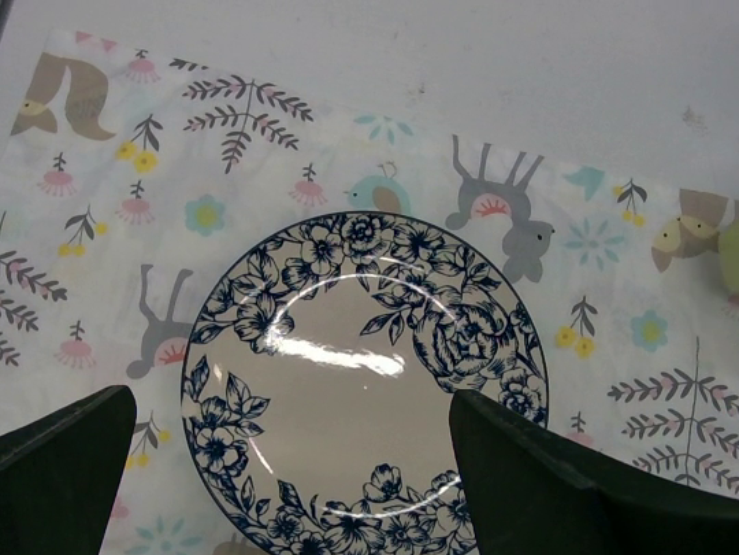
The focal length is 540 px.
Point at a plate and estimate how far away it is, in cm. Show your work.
Position in the image: (334, 341)
Edge pixels: (267, 550), (449, 234)
Apparent size = √((449 − 267)² + (550 − 234)²) = 365 px
Real size ≈ 21.3 cm
Depth = focal length × real size / apparent size = 540 × 21.3 / 365 = 31.5 cm
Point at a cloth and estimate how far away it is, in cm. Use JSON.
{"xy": [151, 165], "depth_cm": 34.5}
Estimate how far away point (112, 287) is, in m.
0.333
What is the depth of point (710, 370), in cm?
34.2
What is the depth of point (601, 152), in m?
0.361
